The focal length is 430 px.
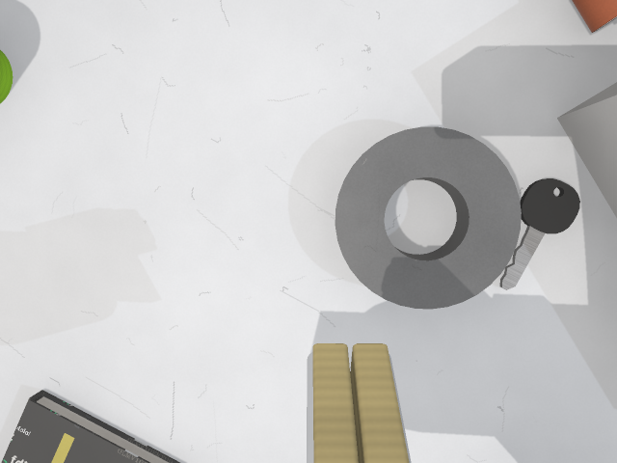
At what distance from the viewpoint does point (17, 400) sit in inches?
8.14

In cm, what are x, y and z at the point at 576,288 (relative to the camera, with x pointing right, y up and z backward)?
(11.2, -2.4, -18.0)

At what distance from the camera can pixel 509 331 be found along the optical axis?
184 mm

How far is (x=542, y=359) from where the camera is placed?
0.603ft

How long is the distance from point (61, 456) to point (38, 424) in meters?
0.02

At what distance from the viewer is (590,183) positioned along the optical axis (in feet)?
0.58

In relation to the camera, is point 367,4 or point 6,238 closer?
point 367,4

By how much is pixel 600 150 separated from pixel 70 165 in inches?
8.66

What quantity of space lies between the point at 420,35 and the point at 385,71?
20mm

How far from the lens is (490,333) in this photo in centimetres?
18.5

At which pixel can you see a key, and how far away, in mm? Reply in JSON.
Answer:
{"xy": [541, 222], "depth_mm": 176}

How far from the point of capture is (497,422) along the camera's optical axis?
7.38 inches

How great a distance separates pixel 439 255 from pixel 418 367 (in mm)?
53

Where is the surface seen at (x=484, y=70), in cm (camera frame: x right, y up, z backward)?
(7.2, 6.6, -17.7)

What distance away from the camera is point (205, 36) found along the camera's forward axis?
0.610 feet

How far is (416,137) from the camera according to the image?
0.534ft
